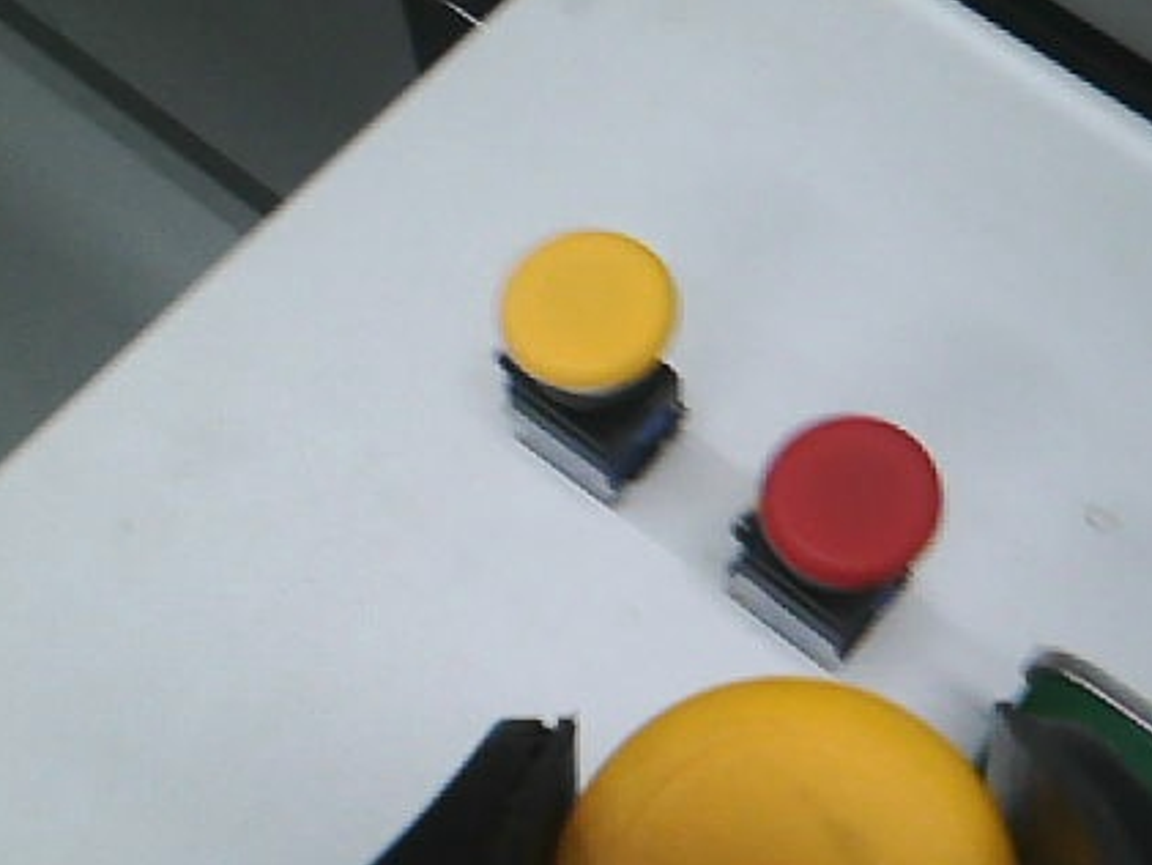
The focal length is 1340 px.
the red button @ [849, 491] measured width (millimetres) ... 37
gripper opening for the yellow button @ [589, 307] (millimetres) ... 37
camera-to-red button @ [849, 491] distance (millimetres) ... 274
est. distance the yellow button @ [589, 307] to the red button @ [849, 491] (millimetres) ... 67
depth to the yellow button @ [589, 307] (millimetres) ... 283
